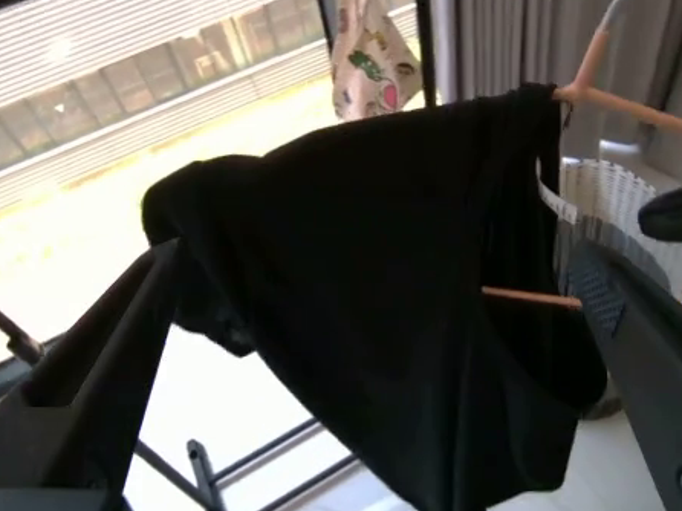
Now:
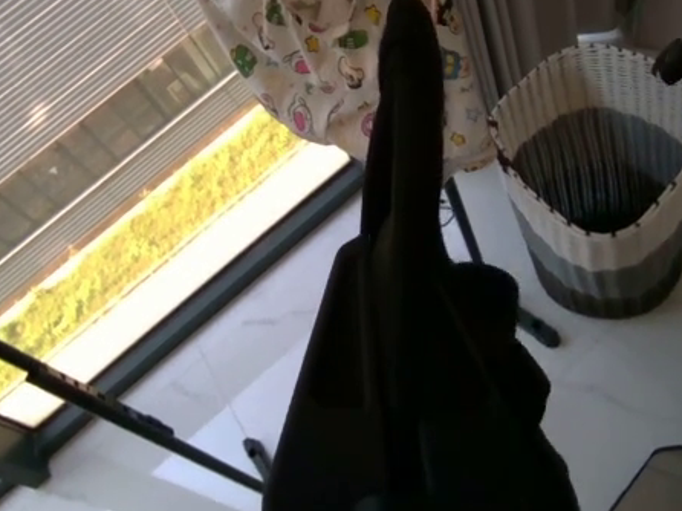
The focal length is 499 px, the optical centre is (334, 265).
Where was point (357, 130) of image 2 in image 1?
hidden
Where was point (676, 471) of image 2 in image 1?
out of view
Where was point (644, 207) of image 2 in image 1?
hidden
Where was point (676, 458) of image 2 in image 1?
out of view
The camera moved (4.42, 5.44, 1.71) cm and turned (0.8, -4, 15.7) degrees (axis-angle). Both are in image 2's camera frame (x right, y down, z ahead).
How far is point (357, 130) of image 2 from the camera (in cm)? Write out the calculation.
In image 1: hidden, so can't triangulate
Estimated depth: about 62.5 cm
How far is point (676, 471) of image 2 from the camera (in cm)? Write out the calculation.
In image 1: out of view, so can't triangulate
Estimated depth: about 67.6 cm
